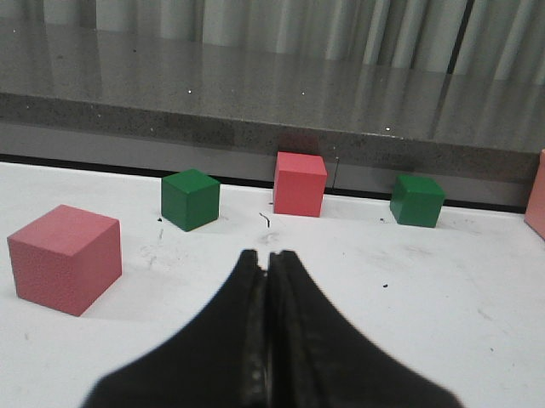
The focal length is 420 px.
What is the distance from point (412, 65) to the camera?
46.07 inches

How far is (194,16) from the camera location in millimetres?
1114

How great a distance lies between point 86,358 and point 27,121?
1.219 feet

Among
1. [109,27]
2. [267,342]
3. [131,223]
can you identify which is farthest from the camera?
[109,27]

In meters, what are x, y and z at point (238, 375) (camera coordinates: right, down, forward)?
(-0.005, 0.028, 0.062)

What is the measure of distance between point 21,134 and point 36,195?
0.11 metres

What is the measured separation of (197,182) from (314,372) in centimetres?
41.5

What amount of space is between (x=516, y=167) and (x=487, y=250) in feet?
0.47

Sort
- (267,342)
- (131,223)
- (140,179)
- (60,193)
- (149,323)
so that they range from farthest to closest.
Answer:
(140,179) > (60,193) > (131,223) > (149,323) > (267,342)

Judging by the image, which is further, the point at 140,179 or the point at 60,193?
the point at 140,179

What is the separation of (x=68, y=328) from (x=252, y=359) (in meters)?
0.31

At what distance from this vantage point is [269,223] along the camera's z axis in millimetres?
502

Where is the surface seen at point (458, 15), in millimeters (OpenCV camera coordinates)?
(478, -438, 1087)

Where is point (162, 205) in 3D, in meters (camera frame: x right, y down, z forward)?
(-0.127, 0.023, 0.480)

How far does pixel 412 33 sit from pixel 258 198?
79.7cm

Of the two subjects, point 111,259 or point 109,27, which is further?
point 109,27

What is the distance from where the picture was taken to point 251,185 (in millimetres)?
594

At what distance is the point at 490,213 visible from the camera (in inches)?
23.42

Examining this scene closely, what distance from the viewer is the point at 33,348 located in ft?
1.00

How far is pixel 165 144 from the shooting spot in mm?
565

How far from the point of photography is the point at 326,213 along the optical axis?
1.774 ft

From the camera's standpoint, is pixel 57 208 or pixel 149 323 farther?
pixel 57 208

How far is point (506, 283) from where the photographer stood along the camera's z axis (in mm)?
447
